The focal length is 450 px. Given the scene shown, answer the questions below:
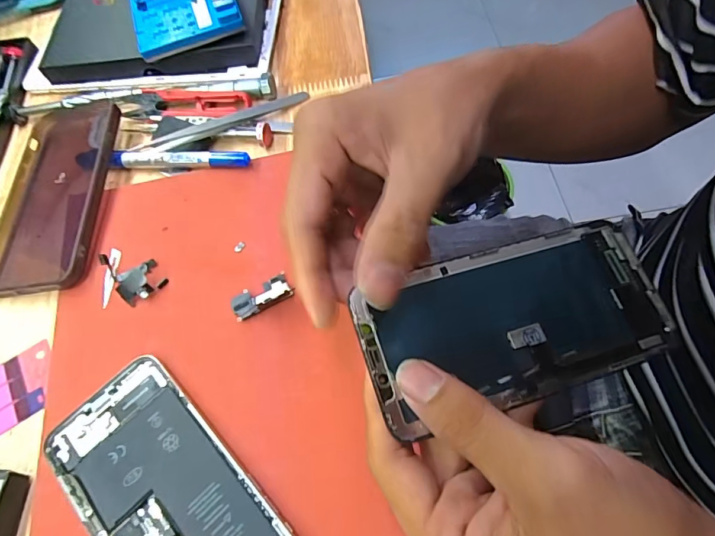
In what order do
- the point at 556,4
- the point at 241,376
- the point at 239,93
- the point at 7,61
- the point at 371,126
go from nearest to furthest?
the point at 371,126 < the point at 241,376 < the point at 239,93 < the point at 7,61 < the point at 556,4

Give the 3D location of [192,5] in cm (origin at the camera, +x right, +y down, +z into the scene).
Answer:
(-13.2, -21.1, 35.8)

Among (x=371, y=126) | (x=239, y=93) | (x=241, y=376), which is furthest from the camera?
(x=239, y=93)

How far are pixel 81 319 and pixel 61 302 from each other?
0.020 metres

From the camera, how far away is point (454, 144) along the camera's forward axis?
178 mm

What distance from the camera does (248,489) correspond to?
0.698 feet

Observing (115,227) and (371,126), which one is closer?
(371,126)

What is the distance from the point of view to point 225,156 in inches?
11.91

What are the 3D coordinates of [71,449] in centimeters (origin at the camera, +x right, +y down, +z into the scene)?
(-14.7, 9.3, 22.9)

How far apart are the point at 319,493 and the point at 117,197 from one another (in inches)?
9.05

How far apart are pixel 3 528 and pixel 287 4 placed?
0.416 metres

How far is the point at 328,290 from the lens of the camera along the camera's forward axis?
0.648ft

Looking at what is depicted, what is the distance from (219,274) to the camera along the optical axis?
0.275 m

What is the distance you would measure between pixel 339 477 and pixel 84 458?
130mm

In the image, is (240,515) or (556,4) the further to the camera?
(556,4)

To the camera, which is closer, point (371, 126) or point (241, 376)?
point (371, 126)

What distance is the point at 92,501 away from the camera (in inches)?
8.55

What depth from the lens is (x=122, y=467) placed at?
22.2 centimetres

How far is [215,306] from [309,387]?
76 millimetres

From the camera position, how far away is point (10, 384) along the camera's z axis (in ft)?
0.850

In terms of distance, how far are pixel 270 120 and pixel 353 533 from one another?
0.885 feet

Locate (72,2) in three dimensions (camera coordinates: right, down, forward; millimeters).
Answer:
(-246, -229, 384)

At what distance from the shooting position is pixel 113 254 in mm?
282
